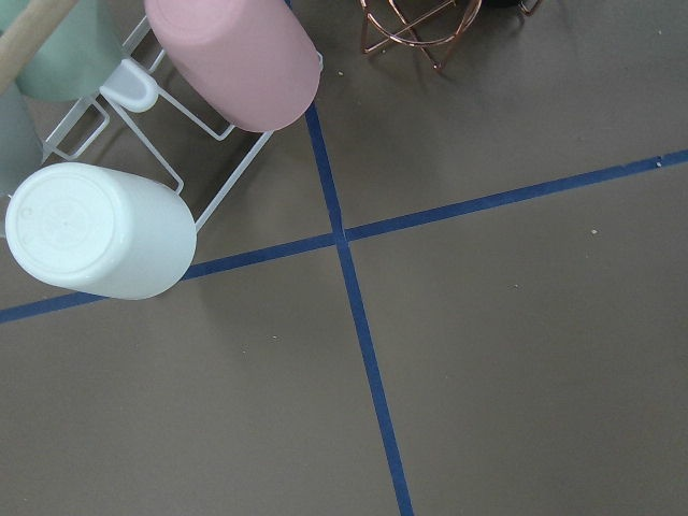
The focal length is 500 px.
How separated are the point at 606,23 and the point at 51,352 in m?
0.510

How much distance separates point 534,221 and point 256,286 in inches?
8.85

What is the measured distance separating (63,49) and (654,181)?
42.5 centimetres

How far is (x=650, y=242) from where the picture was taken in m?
0.398

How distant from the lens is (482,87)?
0.400 meters

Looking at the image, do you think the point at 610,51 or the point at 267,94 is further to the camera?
the point at 610,51

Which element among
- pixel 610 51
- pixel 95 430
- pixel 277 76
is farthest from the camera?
pixel 610 51

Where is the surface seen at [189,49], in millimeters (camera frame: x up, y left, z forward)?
(101, 74, 239)

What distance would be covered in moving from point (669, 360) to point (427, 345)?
193mm

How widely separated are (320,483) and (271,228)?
19.9 cm

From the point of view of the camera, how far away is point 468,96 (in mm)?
399

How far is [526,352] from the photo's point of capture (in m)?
0.391

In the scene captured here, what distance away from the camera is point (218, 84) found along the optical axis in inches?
10.41

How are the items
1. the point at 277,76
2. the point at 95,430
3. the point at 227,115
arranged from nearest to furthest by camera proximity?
the point at 277,76 → the point at 227,115 → the point at 95,430

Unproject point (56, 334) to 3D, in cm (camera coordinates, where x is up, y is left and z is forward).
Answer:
(-5.6, 21.9, 37.9)

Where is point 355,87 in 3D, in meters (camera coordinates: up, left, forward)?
(0.137, -0.009, 0.396)

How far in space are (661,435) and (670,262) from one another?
0.137 metres

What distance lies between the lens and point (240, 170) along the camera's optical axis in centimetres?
38.0

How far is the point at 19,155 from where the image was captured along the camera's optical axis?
29.0cm

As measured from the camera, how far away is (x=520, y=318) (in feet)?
1.288

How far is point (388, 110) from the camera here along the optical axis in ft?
1.300

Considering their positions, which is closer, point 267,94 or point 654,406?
point 267,94

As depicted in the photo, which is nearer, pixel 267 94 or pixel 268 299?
pixel 267 94
